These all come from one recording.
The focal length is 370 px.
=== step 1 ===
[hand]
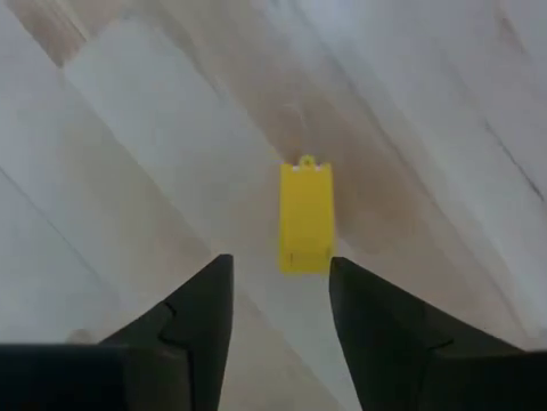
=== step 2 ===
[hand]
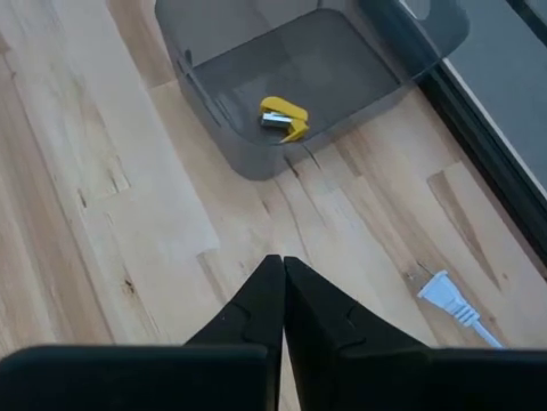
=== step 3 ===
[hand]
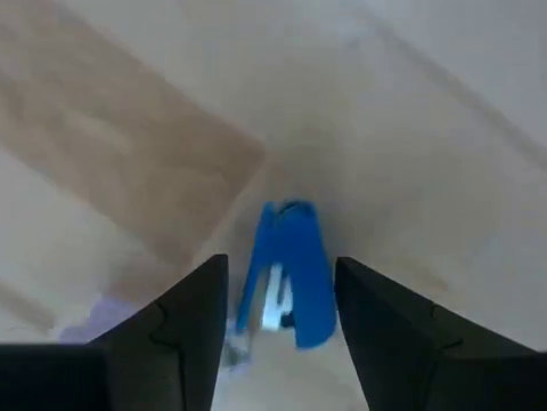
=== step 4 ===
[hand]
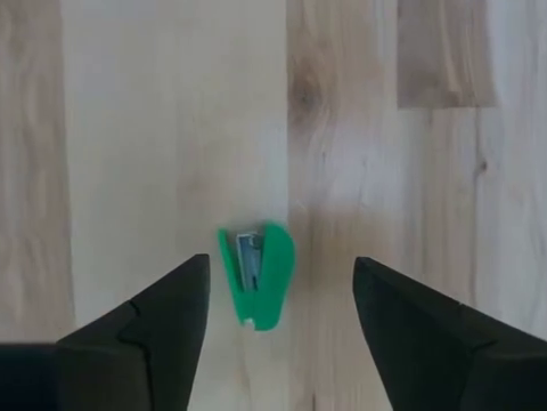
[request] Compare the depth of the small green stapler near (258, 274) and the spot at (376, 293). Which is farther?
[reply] The small green stapler near (258, 274).
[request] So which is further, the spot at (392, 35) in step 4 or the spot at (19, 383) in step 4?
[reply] The spot at (392, 35) in step 4.
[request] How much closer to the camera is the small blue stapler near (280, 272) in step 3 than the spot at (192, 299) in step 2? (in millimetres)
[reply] 156 mm.
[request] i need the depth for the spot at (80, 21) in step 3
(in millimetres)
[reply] Approx. 97 mm.
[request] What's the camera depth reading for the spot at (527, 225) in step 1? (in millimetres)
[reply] Approx. 144 mm.
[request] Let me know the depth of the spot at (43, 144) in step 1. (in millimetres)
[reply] Approx. 134 mm.
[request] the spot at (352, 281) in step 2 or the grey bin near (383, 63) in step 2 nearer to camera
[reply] The spot at (352, 281) in step 2.
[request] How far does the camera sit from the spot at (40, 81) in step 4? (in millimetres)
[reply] Approx. 138 mm.
